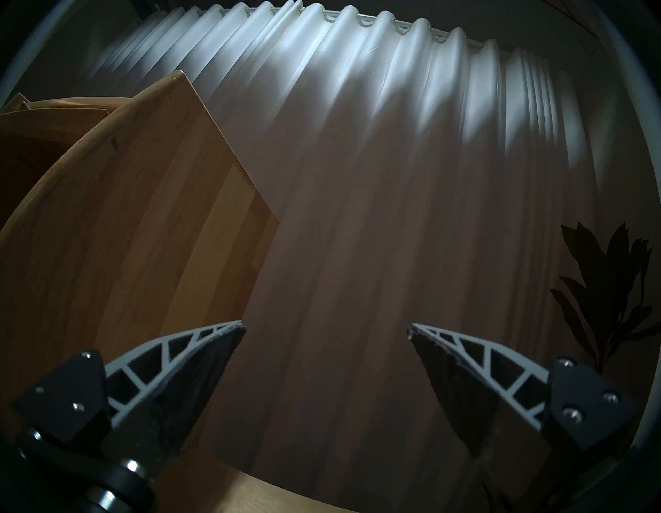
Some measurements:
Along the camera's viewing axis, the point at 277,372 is 86.1 cm out.
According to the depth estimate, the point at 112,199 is 13.6 cm from the camera.
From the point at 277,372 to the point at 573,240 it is 109.6 cm.
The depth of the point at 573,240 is 68.7 cm.
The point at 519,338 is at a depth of 81.8 cm.
